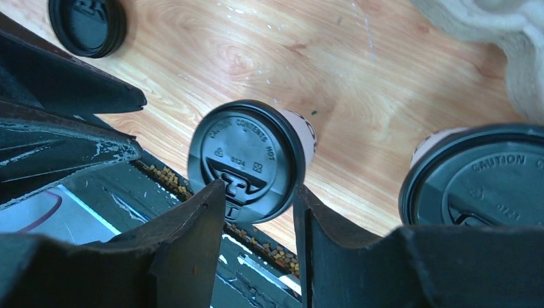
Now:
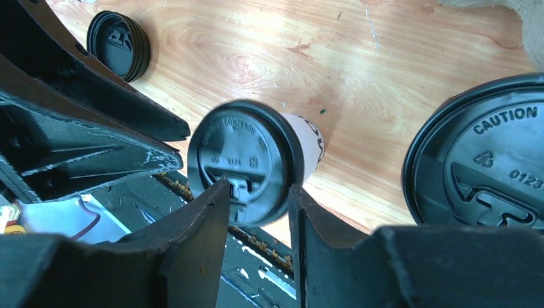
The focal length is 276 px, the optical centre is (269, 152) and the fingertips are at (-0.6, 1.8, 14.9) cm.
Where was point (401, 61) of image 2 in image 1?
[394, 74]
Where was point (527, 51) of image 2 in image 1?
[509, 89]
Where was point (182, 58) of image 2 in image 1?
[165, 39]
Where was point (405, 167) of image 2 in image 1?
[406, 190]
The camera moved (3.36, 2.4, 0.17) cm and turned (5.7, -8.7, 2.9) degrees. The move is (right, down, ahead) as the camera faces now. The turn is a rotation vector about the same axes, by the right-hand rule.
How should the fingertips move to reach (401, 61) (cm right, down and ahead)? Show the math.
Match in image 1: (394, 74)
Lens distortion: small
With the camera's turn undone = (394, 74) rotated by (-5.7, 8.7, -2.9) degrees = (441, 90)
Parallax in x = 441 - 401 = 40 px
Pixels from centre = 441 - 269 = 172 px
Depth = (focal length × move right - pixels from centre × move ahead) / parallax = (276 × 3.36 - 172 × 0.17) / 40 = (927.36 - 29.24) / 40 = 898.12 / 40 = 22.5 cm
Right of the camera ≈ 10.9 cm
Down from the camera ≈ -7.4 cm
From the fingertips = (right, down, depth) - fingertips = (10.9, -7.4, 22.5) - (-0.6, 1.8, 14.9) = (11.5, -9.2, 7.6) cm
Would the fingertips close on that exact spot? no
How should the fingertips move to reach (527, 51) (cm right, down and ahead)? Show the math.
Match in image 1: (509, 89)
Lens distortion: small
With the camera's turn undone = (509, 89) rotated by (-5.7, 8.7, -2.9) degrees = (584, 95)
Parallax in x = 584 - 527 = 57 px
Pixels from centre = 584 - 269 = 315 px
Depth = (focal length × move right - pixels from centre × move ahead) / parallax = (276 × 3.36 - 315 × 0.17) / 57 = (927.36 - 53.55) / 57 = 873.81 / 57 = 15.3 cm
Right of the camera ≈ 14.5 cm
Down from the camera ≈ -5.7 cm
From the fingertips = (right, down, depth) - fingertips = (14.5, -5.7, 15.3) - (-0.6, 1.8, 14.9) = (15.1, -7.5, 0.4) cm
Would the fingertips close on that exact spot? no
